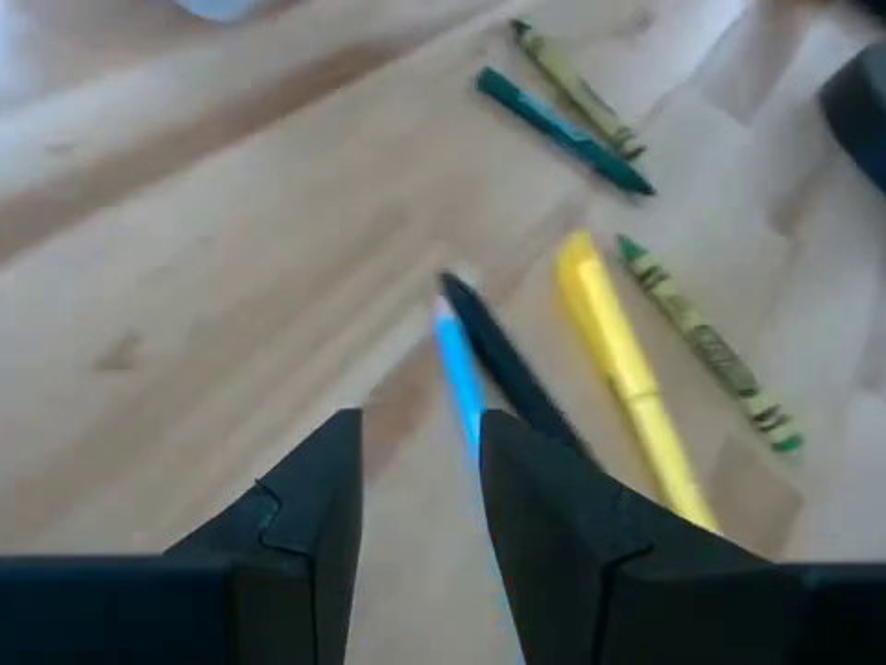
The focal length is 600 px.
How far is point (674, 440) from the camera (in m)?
0.190
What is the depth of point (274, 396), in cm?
16.2
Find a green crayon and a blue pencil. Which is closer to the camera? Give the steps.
Green crayon: at (765, 412), depth ≈ 22.0 cm
Blue pencil: at (449, 331), depth ≈ 19.0 cm
Depths: 19.0 < 22.0
Closer to the camera: blue pencil
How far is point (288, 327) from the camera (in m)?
0.174
